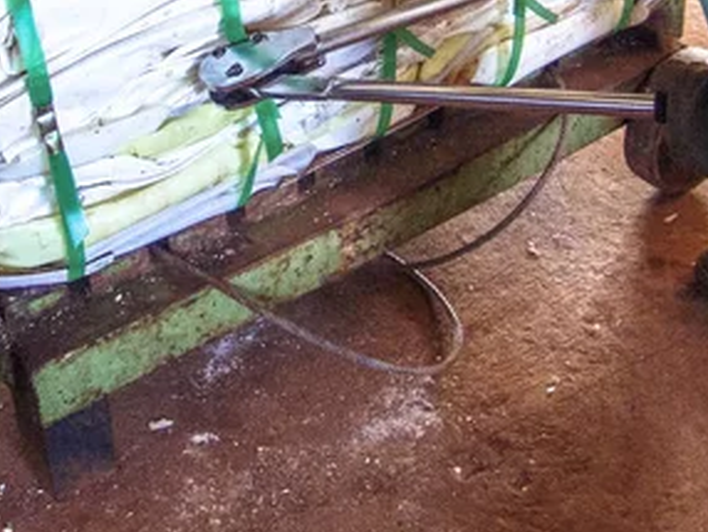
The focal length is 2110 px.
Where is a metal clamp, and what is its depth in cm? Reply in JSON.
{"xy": [308, 53], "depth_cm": 237.4}
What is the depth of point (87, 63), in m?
2.263
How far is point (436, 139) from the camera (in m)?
2.684
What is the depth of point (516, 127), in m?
2.708
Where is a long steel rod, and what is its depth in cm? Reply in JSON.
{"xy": [464, 97], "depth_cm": 239.2}
